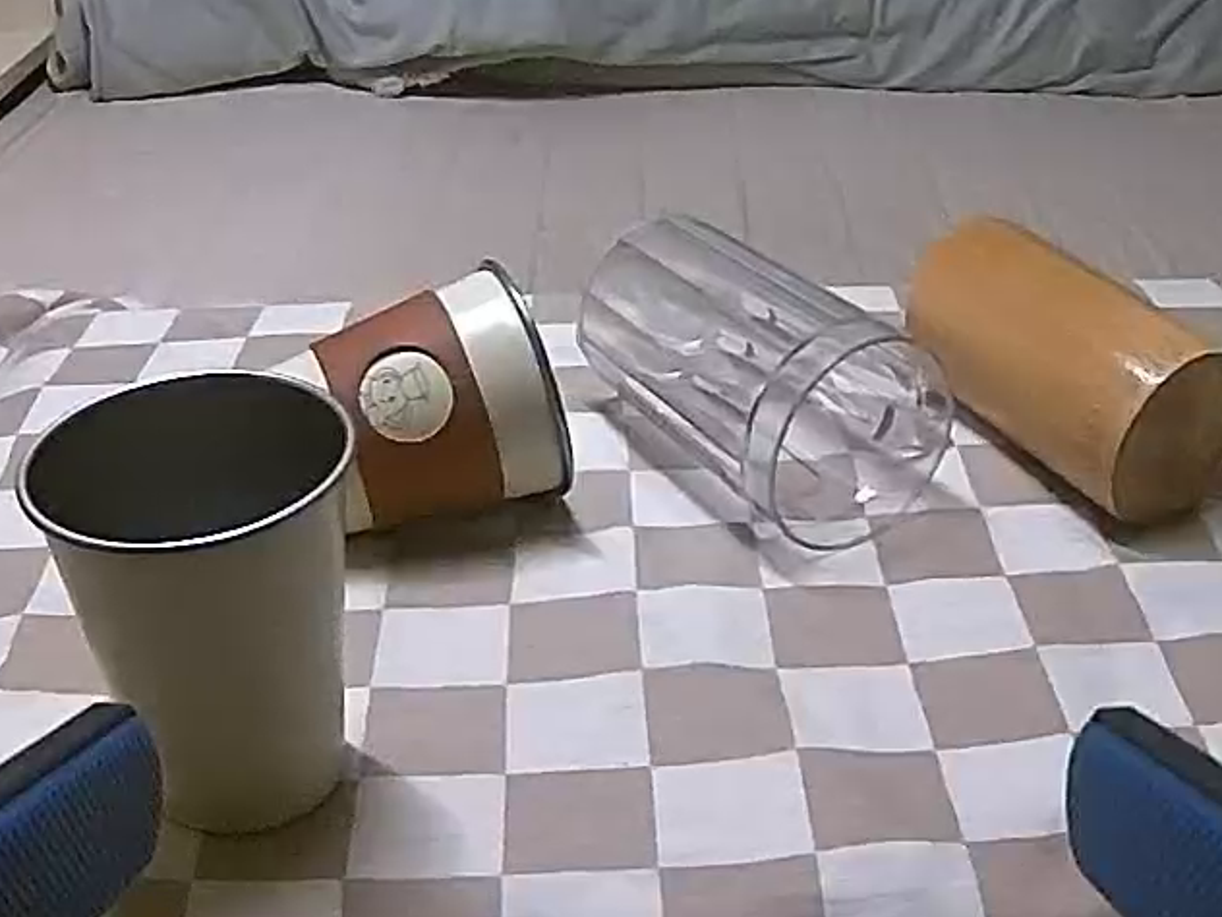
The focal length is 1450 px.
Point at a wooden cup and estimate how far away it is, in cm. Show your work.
Location: (1083, 374)
Edges: (1019, 449), (1121, 287)
Apparent span = sqrt((1121 - 1019)^2 + (449 - 287)^2) = 191 px
Actual span: about 6.7 cm
Depth = focal length * actual span / apparent span = 1450 * 6.7 / 191 = 50.9 cm
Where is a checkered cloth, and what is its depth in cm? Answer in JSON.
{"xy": [697, 819], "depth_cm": 36.8}
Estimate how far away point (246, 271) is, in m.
0.814
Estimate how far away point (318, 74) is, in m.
1.157
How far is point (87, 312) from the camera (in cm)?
64.1
